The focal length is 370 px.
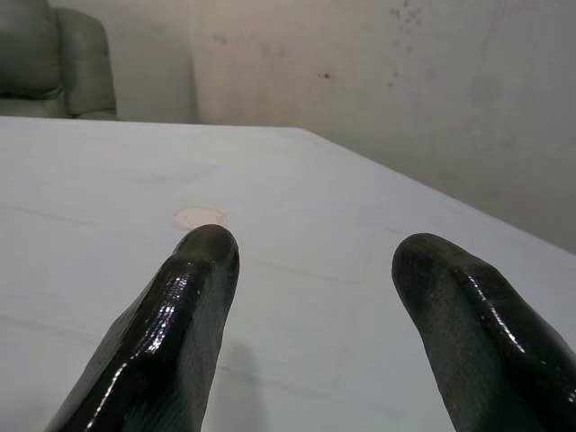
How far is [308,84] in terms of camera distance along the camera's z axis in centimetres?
96.4

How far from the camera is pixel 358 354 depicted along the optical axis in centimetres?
22.7

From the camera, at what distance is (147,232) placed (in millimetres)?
320

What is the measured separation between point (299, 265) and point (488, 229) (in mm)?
278

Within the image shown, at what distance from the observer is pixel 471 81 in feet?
2.29

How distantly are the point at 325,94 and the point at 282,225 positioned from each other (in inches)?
25.35

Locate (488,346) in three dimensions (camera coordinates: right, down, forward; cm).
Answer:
(3.4, 2.3, 6.3)

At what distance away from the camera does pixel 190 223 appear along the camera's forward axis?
0.35 m

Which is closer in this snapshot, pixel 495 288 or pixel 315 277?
pixel 495 288

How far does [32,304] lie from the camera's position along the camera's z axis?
22.3cm

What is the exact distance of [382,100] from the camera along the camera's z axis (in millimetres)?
833

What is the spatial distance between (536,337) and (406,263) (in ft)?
0.13

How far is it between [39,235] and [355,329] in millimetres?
258

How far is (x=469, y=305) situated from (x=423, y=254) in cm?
2.2

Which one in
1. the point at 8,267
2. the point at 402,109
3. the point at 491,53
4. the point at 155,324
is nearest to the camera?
the point at 155,324

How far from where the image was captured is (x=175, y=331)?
0.198 ft

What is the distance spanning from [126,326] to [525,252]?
1.478ft

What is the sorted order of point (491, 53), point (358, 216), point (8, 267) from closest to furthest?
point (8, 267) < point (358, 216) < point (491, 53)

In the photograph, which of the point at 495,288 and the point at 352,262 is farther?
the point at 352,262

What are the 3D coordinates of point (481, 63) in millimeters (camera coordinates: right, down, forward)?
(351, -281, 667)

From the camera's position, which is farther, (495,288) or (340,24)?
(340,24)

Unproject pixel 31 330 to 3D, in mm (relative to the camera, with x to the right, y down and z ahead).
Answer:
(-148, 66, 205)

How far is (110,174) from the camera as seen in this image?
425 millimetres
